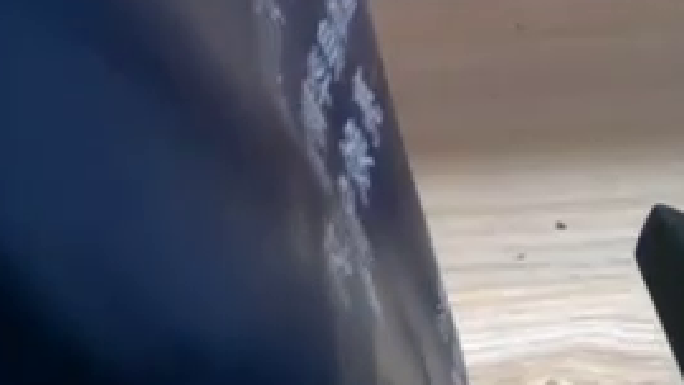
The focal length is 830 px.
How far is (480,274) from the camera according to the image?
23.5cm

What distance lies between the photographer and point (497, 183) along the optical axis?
10.39 inches

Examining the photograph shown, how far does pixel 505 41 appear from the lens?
0.326 meters

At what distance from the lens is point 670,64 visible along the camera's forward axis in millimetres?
304

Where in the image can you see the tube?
(140, 249)

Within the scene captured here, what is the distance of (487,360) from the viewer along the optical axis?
8.29 inches

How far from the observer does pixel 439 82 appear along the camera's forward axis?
0.311 m

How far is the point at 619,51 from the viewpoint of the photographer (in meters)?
0.313

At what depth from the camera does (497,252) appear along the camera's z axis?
0.791 feet
